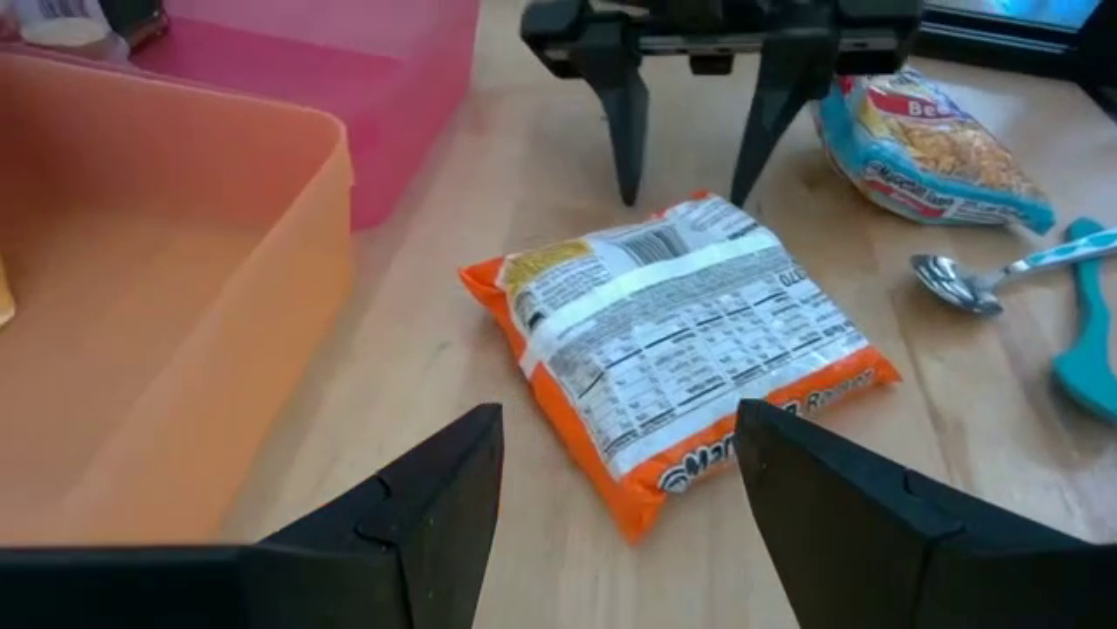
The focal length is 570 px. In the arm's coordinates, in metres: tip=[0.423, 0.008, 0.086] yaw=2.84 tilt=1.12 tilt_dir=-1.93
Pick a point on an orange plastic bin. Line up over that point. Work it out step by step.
Orange plastic bin: pixel (157, 299)
Going straight down, the gripper lands at: (561, 581)
Gap right in the picture ~ -0.164 m
Gap up in the picture ~ 0.099 m
Picture right, in the arm's axes = (cos(yaw), sin(yaw)) = (cos(2.84), sin(2.84)) = (-0.955, 0.297)
Picture up, in the arm's axes = (-sin(yaw), cos(yaw)) = (-0.297, -0.955)
Move = gap right * picture right + gap up * picture up = -0.164 * (-0.955, 0.297) + 0.099 * (-0.297, -0.955) = (0.127, -0.143) m
Target = tip + move = (0.423, 0.008) + (0.127, -0.143) = (0.550, -0.135) m
Distance to move = sqrt(0.127**2 + (-0.143)**2) = 0.191 m
Lined up to begin with (within 0.02 m)? 0.191 >= 0.02, so no
